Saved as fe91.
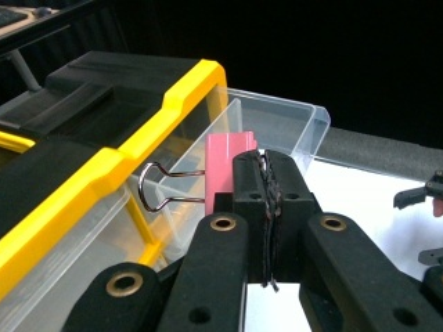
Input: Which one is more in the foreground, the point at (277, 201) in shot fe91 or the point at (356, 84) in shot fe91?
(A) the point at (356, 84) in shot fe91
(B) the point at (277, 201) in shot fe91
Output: (B) the point at (277, 201) in shot fe91
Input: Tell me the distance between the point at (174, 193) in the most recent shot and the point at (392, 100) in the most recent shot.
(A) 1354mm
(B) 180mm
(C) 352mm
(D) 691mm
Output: (A) 1354mm
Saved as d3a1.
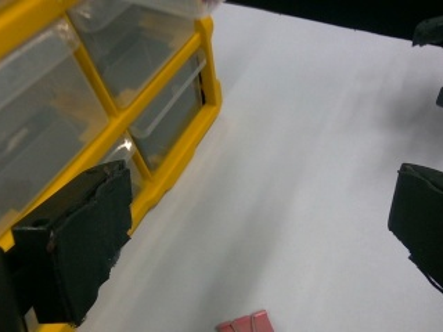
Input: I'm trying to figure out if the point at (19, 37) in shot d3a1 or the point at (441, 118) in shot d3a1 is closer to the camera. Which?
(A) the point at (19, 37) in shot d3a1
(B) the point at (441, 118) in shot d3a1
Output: (A) the point at (19, 37) in shot d3a1
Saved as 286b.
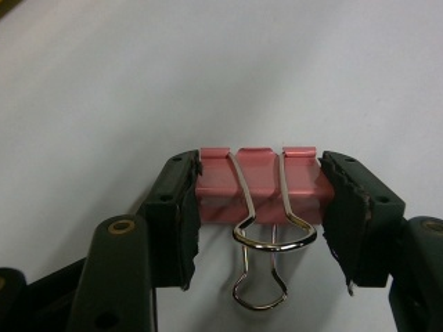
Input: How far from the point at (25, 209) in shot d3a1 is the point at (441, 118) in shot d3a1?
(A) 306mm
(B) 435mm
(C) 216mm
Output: (B) 435mm
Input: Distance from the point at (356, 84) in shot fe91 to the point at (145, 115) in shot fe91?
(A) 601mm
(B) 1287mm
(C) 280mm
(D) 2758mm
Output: (B) 1287mm
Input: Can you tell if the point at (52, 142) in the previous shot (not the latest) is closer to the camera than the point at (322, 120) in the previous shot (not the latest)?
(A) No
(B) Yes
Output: (B) Yes
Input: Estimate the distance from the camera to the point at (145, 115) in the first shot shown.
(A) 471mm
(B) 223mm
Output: (B) 223mm
